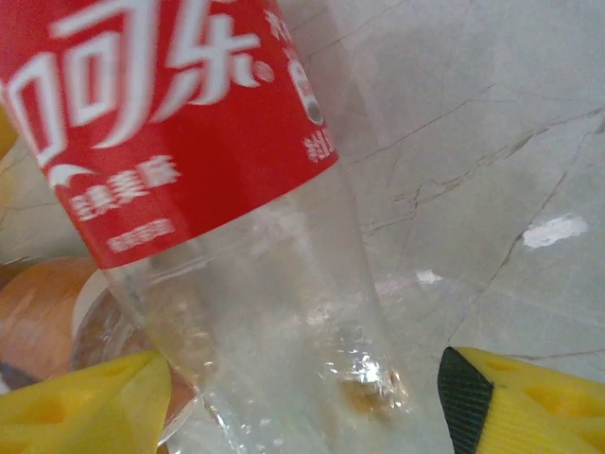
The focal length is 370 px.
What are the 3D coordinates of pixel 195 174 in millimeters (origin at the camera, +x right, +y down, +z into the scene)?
(-19, -10, 69)

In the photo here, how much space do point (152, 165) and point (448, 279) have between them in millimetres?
91

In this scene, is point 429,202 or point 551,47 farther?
point 429,202

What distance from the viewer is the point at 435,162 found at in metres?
0.10

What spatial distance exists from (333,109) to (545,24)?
2.10 inches

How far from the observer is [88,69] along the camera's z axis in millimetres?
62

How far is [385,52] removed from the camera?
9.7cm

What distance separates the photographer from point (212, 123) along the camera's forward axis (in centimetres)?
6.8

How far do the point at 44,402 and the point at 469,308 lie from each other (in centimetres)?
11.1

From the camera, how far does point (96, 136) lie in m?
0.07

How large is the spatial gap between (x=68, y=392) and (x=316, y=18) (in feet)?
0.34

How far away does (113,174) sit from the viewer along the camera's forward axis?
0.220 ft

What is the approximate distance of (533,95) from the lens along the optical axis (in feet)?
0.30

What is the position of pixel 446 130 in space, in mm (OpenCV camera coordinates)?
(40, -26, 99)

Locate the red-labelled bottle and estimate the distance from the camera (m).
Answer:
(180,123), 0.066 m

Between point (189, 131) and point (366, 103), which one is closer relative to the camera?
point (189, 131)

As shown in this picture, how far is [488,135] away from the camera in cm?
9.7
